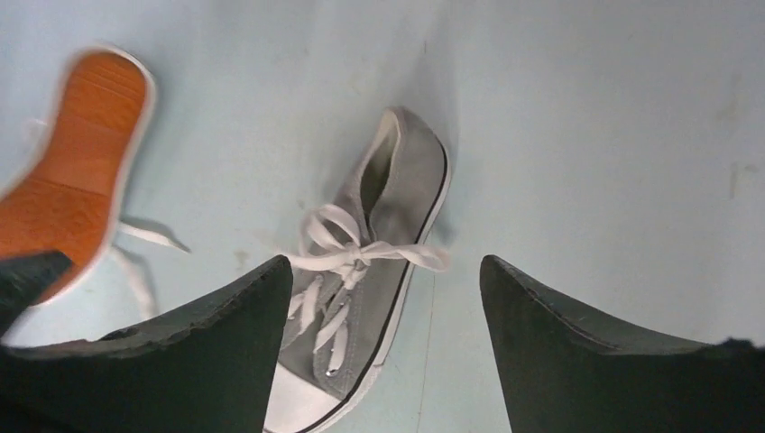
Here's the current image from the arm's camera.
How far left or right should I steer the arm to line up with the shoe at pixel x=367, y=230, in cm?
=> left by 1.1
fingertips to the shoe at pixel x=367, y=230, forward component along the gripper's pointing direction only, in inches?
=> 3.1
